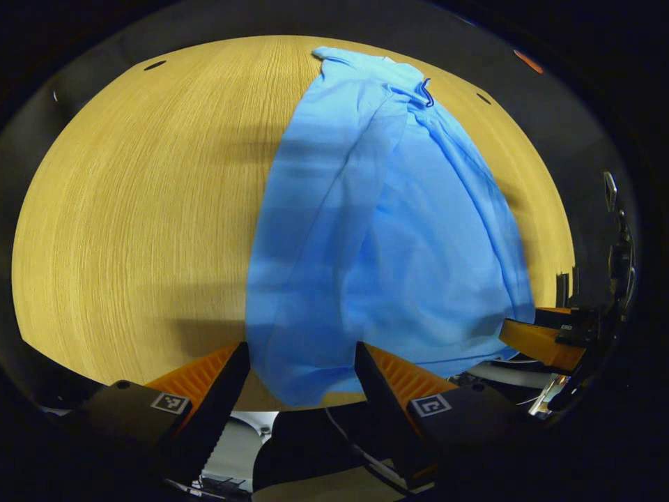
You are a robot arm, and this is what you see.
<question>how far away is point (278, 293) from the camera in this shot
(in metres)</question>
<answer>About 0.147 m from the camera.</answer>
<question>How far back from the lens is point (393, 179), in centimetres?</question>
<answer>Approximately 17.6 cm.</answer>
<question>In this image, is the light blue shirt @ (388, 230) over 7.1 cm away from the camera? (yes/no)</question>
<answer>yes</answer>
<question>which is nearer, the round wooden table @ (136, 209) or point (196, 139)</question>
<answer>Going with the round wooden table @ (136, 209).</answer>
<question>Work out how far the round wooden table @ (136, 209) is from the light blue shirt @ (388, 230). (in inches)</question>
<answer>Straight line: 8.3 in.</answer>
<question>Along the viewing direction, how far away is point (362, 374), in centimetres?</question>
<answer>Close to 11.7 cm.</answer>
